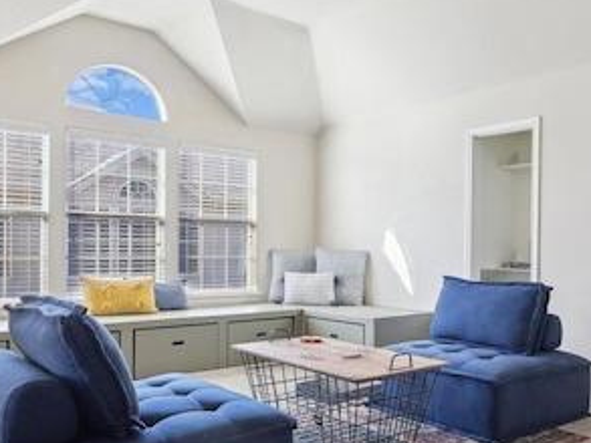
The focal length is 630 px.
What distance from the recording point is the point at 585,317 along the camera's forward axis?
4543 mm

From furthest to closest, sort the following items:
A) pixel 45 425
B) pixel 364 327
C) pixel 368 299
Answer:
pixel 368 299 → pixel 364 327 → pixel 45 425

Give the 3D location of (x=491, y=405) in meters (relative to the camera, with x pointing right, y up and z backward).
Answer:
(1.08, -1.02, -3.35)

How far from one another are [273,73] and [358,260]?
2.03m

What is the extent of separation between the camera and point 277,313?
603 centimetres

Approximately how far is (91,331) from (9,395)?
32 centimetres

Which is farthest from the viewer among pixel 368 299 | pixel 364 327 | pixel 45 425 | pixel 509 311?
pixel 368 299

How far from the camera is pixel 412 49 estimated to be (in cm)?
535

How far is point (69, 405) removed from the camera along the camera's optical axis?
2.15m

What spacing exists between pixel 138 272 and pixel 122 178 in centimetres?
89

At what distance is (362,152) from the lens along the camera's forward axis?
21.5ft

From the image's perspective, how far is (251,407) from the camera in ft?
8.38

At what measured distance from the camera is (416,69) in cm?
553

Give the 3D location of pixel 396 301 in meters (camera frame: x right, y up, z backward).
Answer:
(1.01, -0.79, -6.15)

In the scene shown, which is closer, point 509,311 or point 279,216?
point 509,311

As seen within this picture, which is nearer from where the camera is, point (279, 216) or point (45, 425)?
point (45, 425)

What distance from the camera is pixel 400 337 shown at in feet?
18.5

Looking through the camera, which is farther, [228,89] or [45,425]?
[228,89]

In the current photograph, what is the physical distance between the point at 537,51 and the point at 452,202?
58.3 inches

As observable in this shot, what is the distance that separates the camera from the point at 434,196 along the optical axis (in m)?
5.75

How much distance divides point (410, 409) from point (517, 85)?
284 centimetres

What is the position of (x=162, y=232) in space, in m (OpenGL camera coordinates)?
(-1.26, -0.12, -6.14)

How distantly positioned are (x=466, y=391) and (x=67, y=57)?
4332 mm
